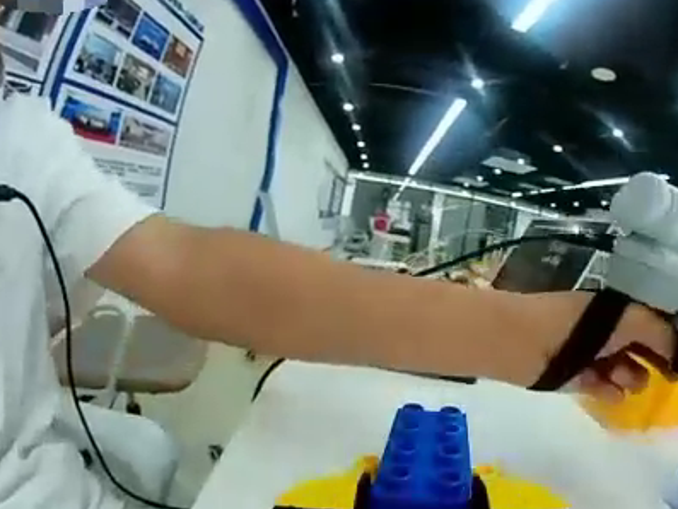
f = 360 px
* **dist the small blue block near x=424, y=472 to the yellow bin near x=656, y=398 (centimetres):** 33
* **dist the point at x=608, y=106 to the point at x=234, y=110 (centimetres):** 351
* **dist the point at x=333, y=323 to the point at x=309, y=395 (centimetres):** 13
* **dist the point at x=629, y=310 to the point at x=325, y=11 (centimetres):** 336
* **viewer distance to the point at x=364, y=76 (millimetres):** 4035
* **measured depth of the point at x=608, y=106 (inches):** 107
